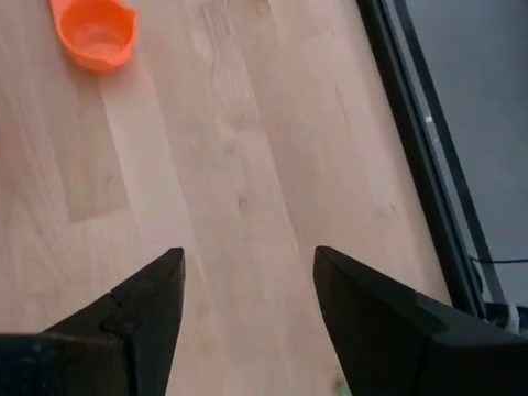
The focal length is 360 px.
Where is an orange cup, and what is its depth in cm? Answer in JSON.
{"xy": [96, 22], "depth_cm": 30.3}
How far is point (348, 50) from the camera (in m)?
0.394
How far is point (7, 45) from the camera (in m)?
0.289
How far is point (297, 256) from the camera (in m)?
0.335
